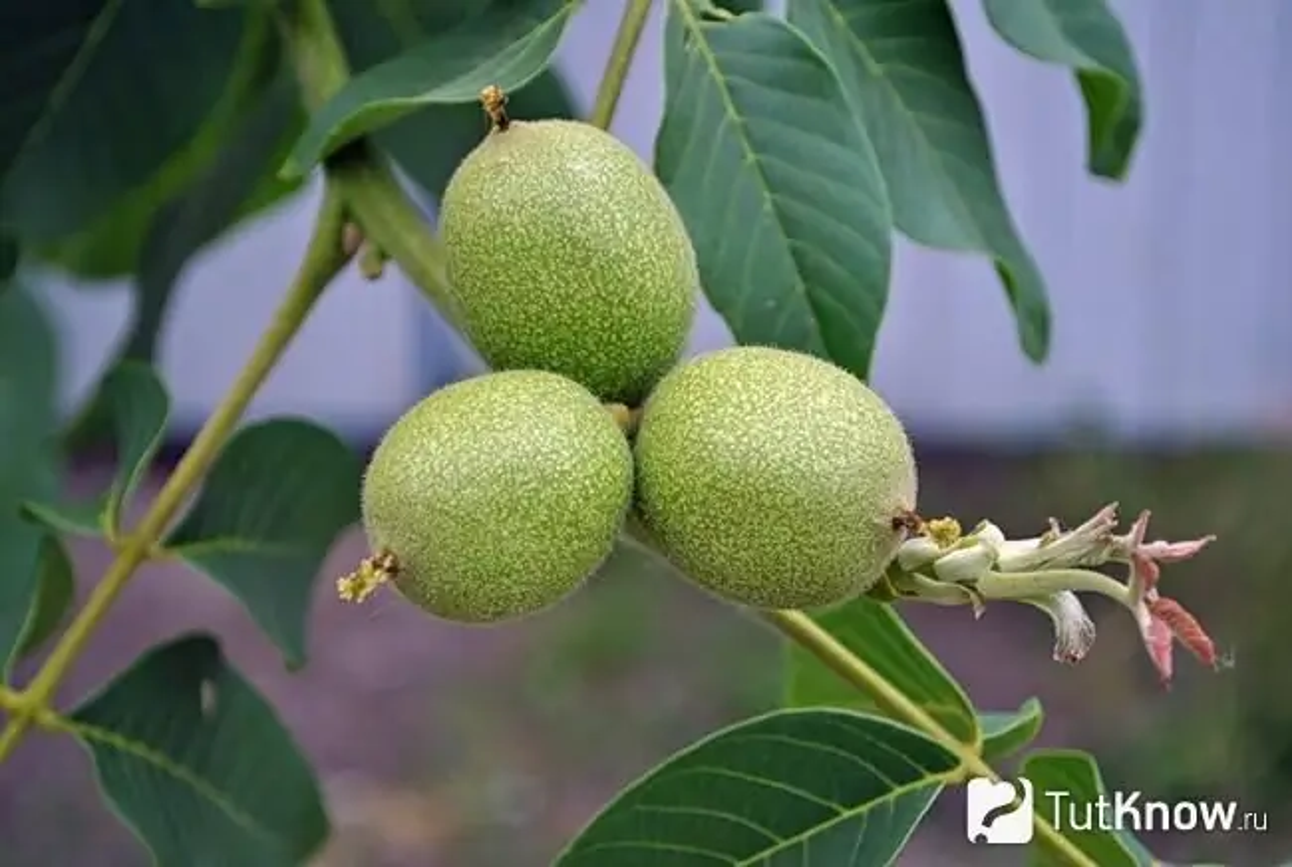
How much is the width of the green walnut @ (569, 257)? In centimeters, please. Around 3.4 cm across.
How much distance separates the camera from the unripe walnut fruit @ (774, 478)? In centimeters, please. 36.8 cm.
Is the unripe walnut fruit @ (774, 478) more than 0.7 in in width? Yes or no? Yes
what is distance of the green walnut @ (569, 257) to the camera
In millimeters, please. Approximately 386 mm.
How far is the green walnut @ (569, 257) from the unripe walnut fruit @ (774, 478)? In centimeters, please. roughly 4.5 cm
